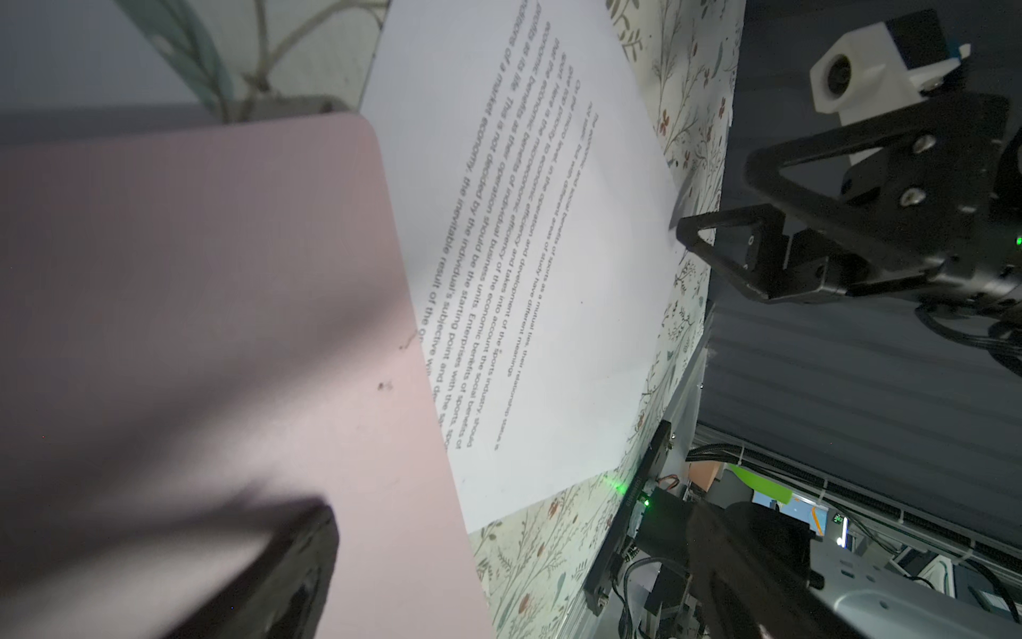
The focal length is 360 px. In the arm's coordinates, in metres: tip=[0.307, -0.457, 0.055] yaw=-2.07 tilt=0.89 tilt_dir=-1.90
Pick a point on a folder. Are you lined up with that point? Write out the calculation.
Folder: pixel (193, 305)
Where the gripper would land if lowered vertically: (414, 460)
Gap right in the image ≈ -0.044 m
Gap up in the image ≈ 0.059 m
Image right, in the arm's axes = (cos(yaw), sin(yaw)) = (cos(-2.07), sin(-2.07)) = (-0.479, -0.878)
Image up, in the arm's axes = (-sin(yaw), cos(yaw)) = (0.878, -0.479)
Move = gap right · image right + gap up · image up = -0.044 · (-0.479, -0.878) + 0.059 · (0.878, -0.479) = (0.073, 0.010) m
Target = tip + move = (0.307, -0.457) + (0.073, 0.010) = (0.380, -0.447) m
Distance to move = √(0.073² + 0.010²) = 0.074 m
Lined up (within 0.02 m)? 0.074 ≥ 0.02, so no
